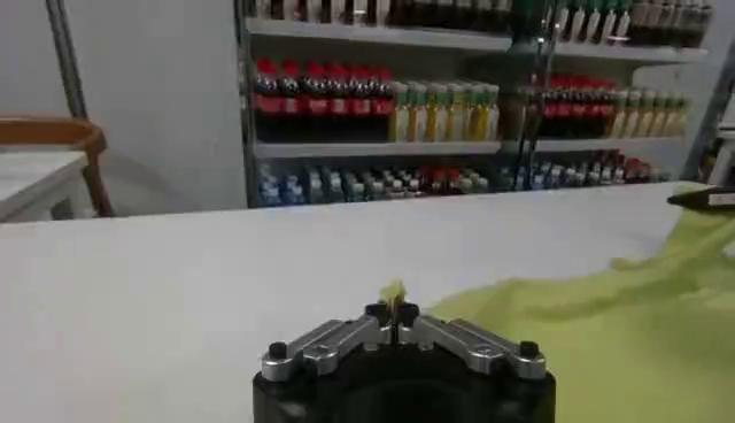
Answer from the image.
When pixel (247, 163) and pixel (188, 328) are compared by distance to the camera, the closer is pixel (188, 328).
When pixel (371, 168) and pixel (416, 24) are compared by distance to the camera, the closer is pixel (416, 24).
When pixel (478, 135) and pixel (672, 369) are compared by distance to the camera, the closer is pixel (672, 369).
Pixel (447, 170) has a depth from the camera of 4.7 ft.
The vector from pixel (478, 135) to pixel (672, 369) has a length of 4.0 ft.
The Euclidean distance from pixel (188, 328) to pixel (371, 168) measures 4.2 ft.
